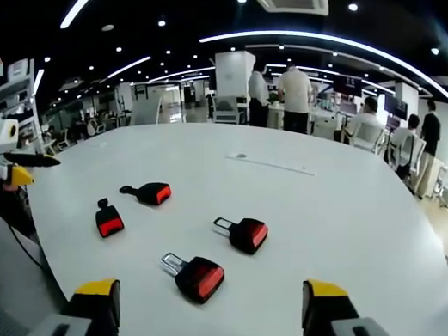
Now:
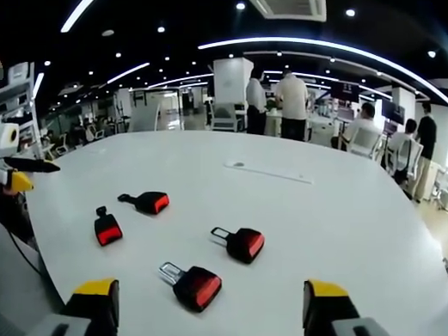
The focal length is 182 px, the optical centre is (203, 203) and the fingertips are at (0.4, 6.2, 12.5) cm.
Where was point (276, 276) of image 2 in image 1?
[279, 267]
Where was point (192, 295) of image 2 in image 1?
[194, 285]
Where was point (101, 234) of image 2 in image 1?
[102, 225]
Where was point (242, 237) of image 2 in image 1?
[246, 227]
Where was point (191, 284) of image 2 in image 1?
[193, 275]
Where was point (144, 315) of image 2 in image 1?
[145, 308]
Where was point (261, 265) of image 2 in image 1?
[265, 255]
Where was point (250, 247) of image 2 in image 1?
[254, 238]
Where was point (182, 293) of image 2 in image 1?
[184, 284]
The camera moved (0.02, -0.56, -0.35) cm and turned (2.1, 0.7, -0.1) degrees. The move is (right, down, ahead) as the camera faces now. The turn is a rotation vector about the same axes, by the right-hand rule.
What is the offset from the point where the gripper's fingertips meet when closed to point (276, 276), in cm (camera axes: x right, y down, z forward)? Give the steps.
Same point in image 1: (279, 267)
Lens distortion: too large to triangulate
Depth by eye ≈ 23.3 cm
Right of the camera ≈ 10.5 cm
Down from the camera ≈ 10.6 cm
From the fingertips = (right, down, depth) - fingertips = (10.5, 10.6, 23.3) - (0.4, 6.2, 12.5) = (10.1, 4.4, 10.8) cm
Would closing now pinch that exact spot? no
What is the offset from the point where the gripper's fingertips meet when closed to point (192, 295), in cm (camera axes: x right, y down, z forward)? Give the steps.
Same point in image 1: (194, 285)
Lens distortion: small
With the camera's turn undone = (194, 285) rotated by (-2.1, -0.7, 0.1) degrees = (191, 293)
Shift in y = 293 - 295 = -2 px, too small to triangulate
Depth by eye ≈ 19.4 cm
Right of the camera ≈ -1.3 cm
Down from the camera ≈ 10.8 cm
From the fingertips = (right, down, depth) - fingertips = (-1.3, 10.8, 19.4) - (0.4, 6.2, 12.5) = (-1.7, 4.6, 6.9) cm
Would closing now pinch that exact spot? no
